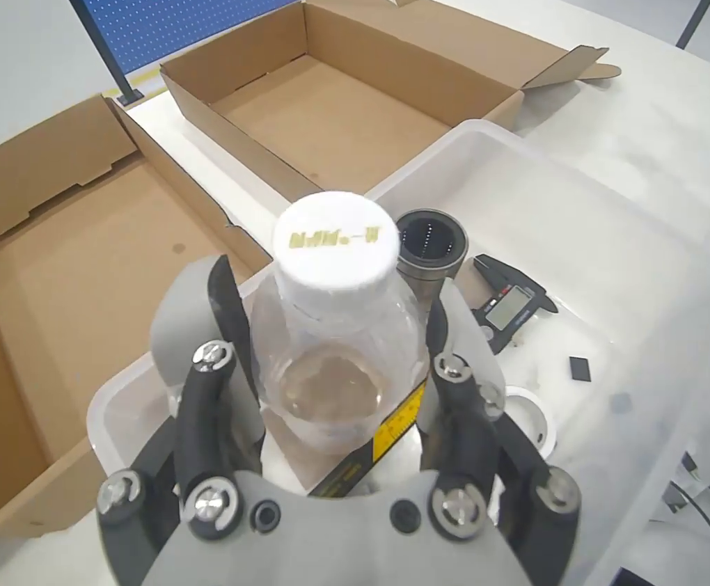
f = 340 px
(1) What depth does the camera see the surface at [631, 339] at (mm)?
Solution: 259 mm
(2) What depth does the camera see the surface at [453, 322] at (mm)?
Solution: 111 mm
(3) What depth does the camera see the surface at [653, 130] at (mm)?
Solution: 377 mm
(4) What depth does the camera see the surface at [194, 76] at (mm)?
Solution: 367 mm
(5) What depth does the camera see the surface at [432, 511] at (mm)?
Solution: 60 mm
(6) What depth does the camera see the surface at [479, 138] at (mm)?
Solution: 237 mm
